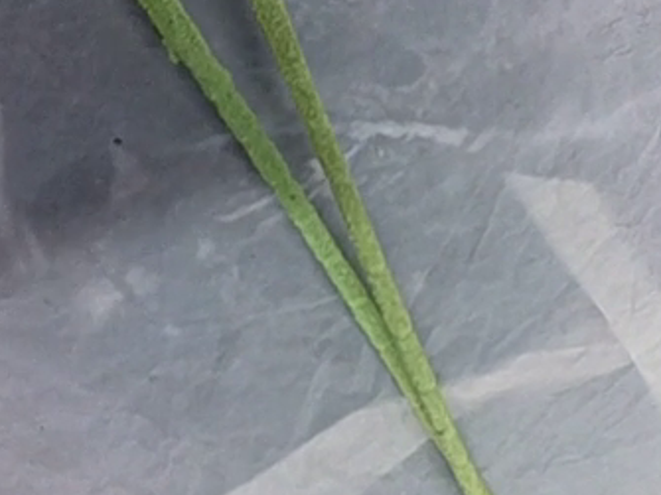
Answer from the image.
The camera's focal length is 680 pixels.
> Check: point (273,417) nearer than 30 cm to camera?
Yes.
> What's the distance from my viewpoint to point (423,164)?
Approx. 20.0 cm.
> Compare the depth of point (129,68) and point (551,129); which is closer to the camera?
Point (129,68).
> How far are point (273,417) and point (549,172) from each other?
Approx. 11.5 cm.
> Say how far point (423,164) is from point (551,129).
Approx. 4.6 cm.
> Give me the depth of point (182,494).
Approx. 18.9 cm.
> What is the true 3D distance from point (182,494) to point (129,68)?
Approx. 12.2 cm.
